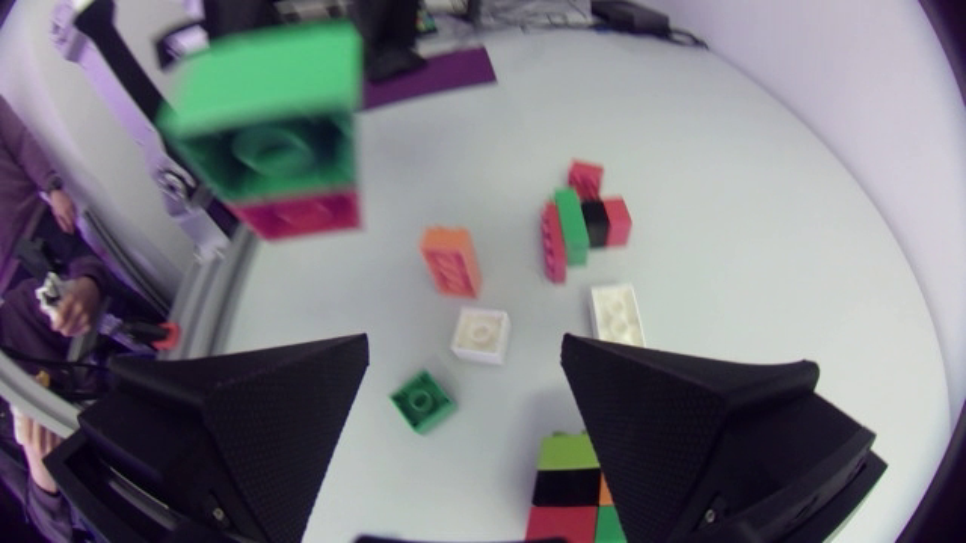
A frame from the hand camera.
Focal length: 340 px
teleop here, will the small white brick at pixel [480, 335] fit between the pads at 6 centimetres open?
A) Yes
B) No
A) Yes

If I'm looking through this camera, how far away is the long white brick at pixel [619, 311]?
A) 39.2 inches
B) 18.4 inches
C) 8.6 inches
C) 8.6 inches

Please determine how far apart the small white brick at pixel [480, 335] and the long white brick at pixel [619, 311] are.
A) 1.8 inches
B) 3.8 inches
B) 3.8 inches

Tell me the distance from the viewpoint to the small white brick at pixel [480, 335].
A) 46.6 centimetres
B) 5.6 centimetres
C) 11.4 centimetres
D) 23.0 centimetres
D) 23.0 centimetres

